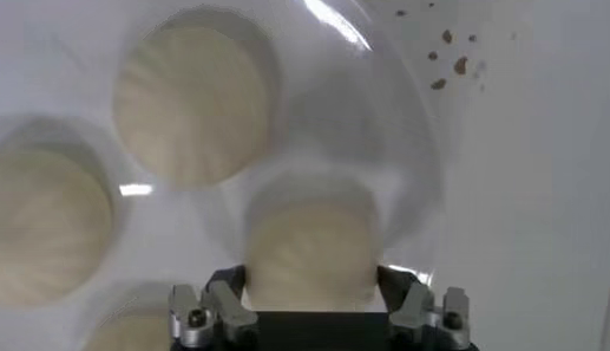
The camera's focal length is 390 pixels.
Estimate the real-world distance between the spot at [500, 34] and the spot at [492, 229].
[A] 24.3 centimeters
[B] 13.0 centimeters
B
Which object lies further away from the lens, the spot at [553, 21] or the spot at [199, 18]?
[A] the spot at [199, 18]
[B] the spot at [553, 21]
B
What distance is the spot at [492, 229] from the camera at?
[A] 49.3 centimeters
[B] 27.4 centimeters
B
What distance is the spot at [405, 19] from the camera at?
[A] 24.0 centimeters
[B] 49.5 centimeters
A
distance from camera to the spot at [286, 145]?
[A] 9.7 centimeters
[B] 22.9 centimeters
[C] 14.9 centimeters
B
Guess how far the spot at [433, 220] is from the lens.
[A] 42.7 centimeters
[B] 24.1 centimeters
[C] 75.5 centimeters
B
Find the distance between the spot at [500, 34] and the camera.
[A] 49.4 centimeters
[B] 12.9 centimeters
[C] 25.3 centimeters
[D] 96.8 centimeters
C
